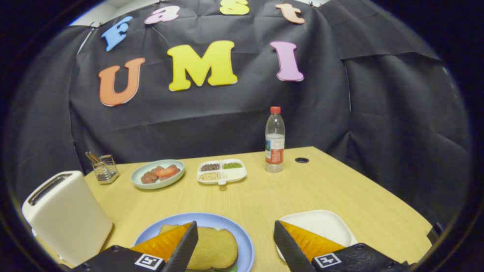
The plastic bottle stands 9.2 in high.
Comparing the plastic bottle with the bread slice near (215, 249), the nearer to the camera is the bread slice.
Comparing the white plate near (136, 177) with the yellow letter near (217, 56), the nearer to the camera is the white plate.
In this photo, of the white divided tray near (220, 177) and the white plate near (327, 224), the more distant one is the white divided tray.
